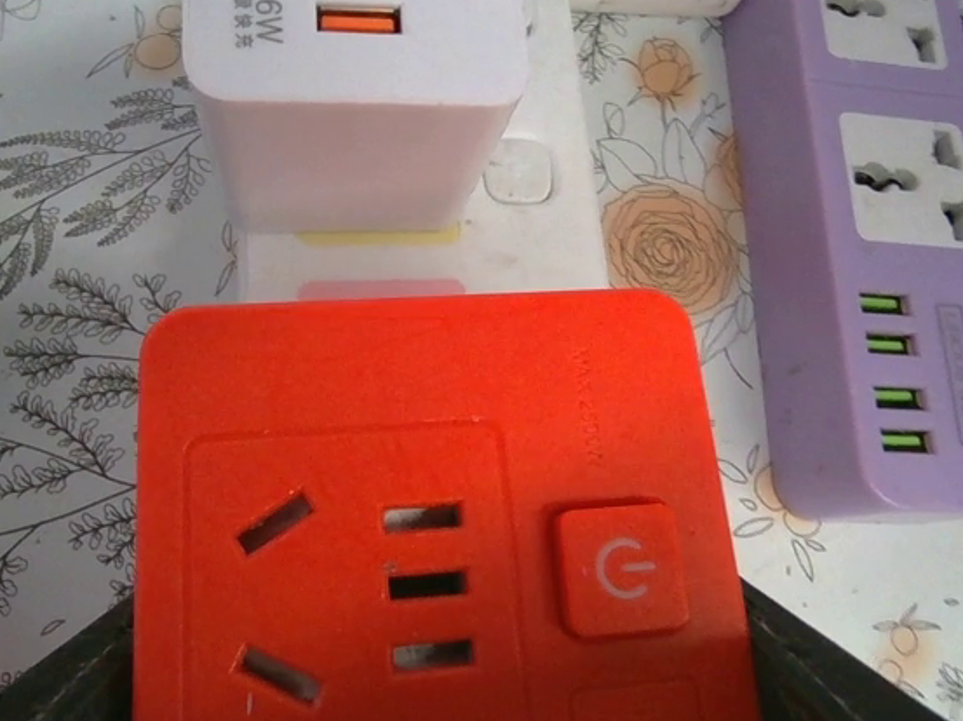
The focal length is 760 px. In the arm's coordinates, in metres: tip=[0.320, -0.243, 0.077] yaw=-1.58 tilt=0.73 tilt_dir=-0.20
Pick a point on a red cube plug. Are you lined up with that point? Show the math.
Red cube plug: at (417, 544)
Going straight down, the gripper lands at: (440, 620)
Gap right in the picture ~ -0.006 m
Gap up in the picture ~ 0.009 m
Picture right, in the arm's axes = (cos(yaw), sin(yaw)) = (cos(-1.58), sin(-1.58)) = (-0.009, -1.000)
Picture up, in the arm's axes = (-sin(yaw), cos(yaw)) = (1.000, -0.009)
Move = gap right * picture right + gap up * picture up = -0.006 * (-0.009, -1.000) + 0.009 * (1.000, -0.009) = (0.009, 0.006) m
New position = tip + move = (0.320, -0.243) + (0.009, 0.006) = (0.329, -0.237) m
Distance to move = sqrt(0.009**2 + 0.006**2) = 0.011 m
Lined up (within 0.02 m)? 0.011 < 0.02, so yes
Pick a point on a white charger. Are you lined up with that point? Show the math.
White charger: at (357, 80)
Going straight down, the gripper lands at: (440, 620)
Gap right in the picture ~ -0.012 m
Gap up in the picture ~ 0.073 m
Picture right, in the arm's axes = (cos(yaw), sin(yaw)) = (cos(-1.58), sin(-1.58)) = (-0.009, -1.000)
Picture up, in the arm's axes = (-sin(yaw), cos(yaw)) = (1.000, -0.009)
Move = gap right * picture right + gap up * picture up = -0.012 * (-0.009, -1.000) + 0.073 * (1.000, -0.009) = (0.073, 0.011) m
New position = tip + move = (0.320, -0.243) + (0.073, 0.011) = (0.393, -0.232) m
Distance to move = sqrt(0.073**2 + 0.011**2) = 0.074 m
Lined up (within 0.02 m)? 0.074 >= 0.02, so no
